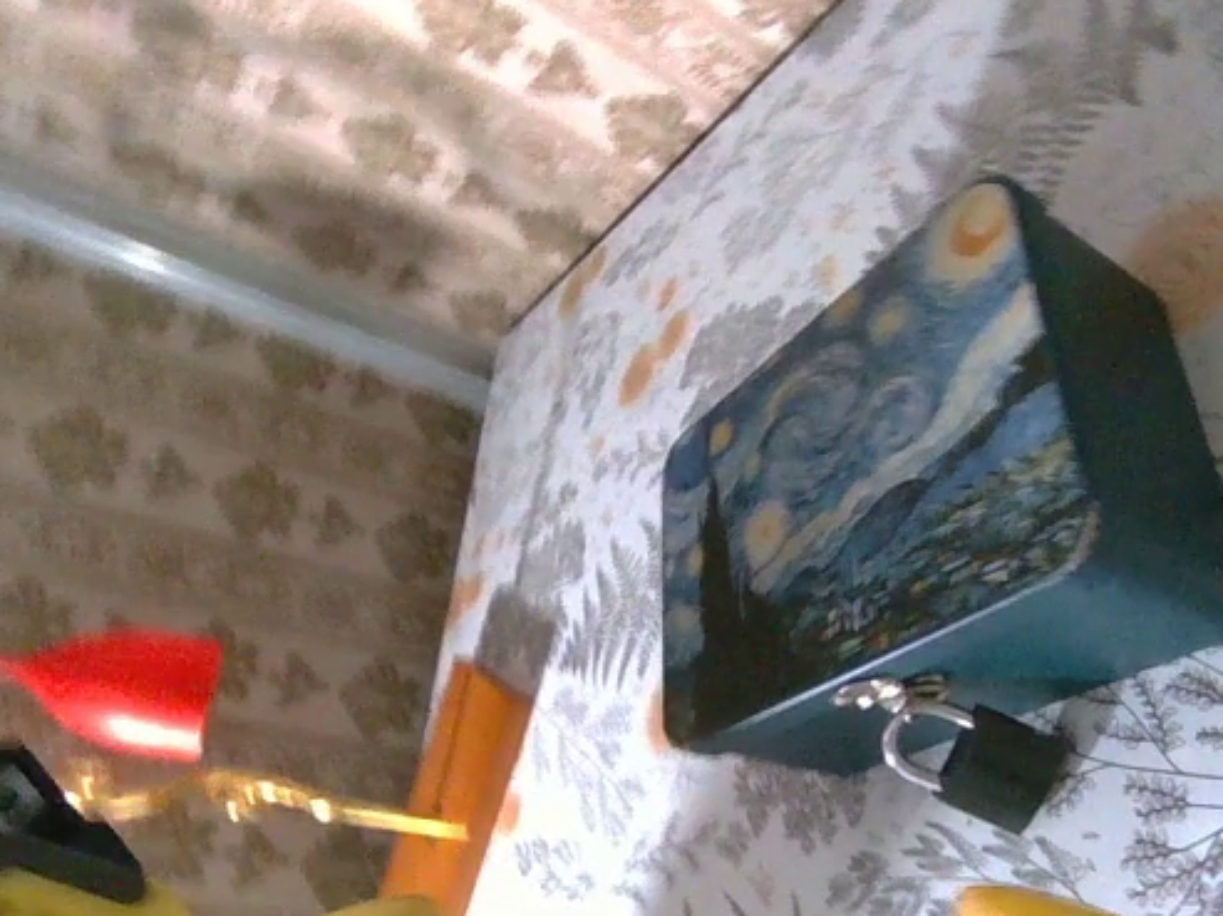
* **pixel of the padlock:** <991, 765>
